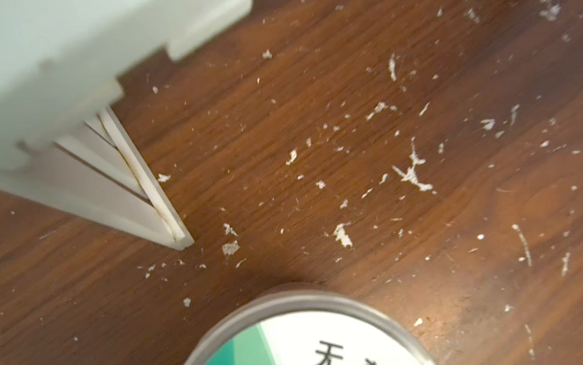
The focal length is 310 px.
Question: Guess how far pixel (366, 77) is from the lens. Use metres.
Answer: I'd estimate 0.214 meters.

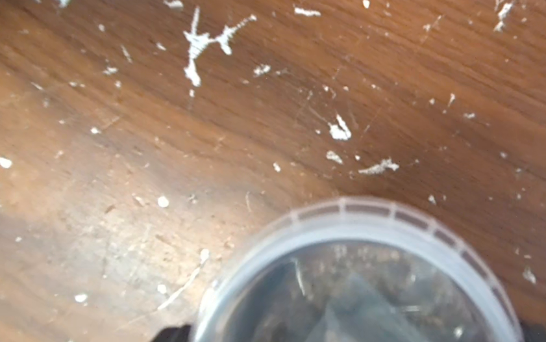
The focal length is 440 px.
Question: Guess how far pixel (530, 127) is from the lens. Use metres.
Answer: I'd estimate 0.146 meters.

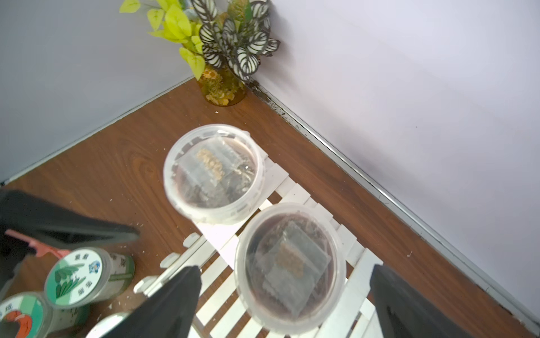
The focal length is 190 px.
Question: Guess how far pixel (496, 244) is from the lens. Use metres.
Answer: I'd estimate 0.400 meters.

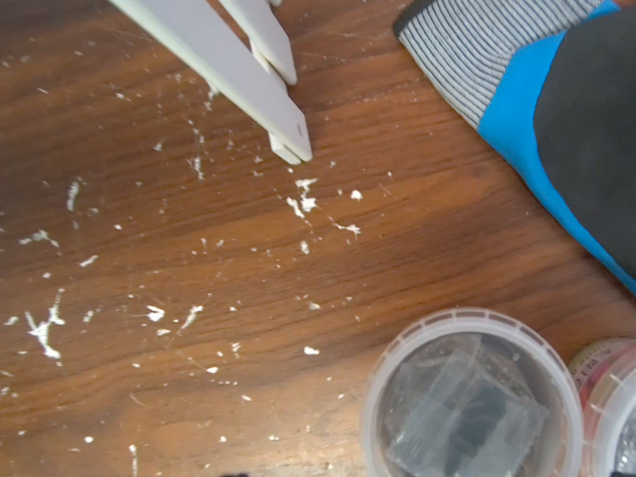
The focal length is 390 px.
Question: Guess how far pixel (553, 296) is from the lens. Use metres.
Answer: I'd estimate 0.161 meters.

